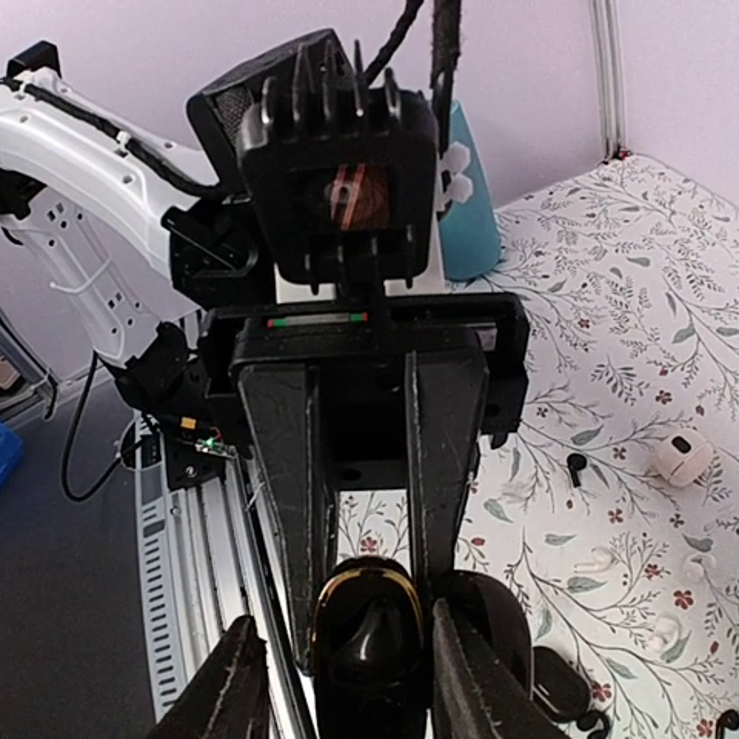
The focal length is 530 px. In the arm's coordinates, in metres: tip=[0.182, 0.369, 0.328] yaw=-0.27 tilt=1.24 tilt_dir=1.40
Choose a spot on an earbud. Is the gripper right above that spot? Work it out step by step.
Earbud: pixel (602, 555)
Going straight down, the gripper lands at: (349, 635)
Gap right in the picture ≈ 0.117 m
Gap up in the picture ≈ 0.122 m
Picture right, in the arm's axes = (cos(yaw), sin(yaw)) = (cos(-0.27), sin(-0.27)) = (0.964, -0.267)
Picture up, in the arm's axes = (-sin(yaw), cos(yaw)) = (0.267, 0.964)
Move = gap right × picture right + gap up × picture up = 0.117 × (0.964, -0.267) + 0.122 × (0.267, 0.964) = (0.145, 0.086) m
Target = tip + move = (0.182, 0.369) + (0.145, 0.086) = (0.327, 0.455) m
Length of the move = √(0.145² + 0.086²) = 0.169 m
Lined up (within 0.02 m)? 0.169 ≥ 0.02, so no
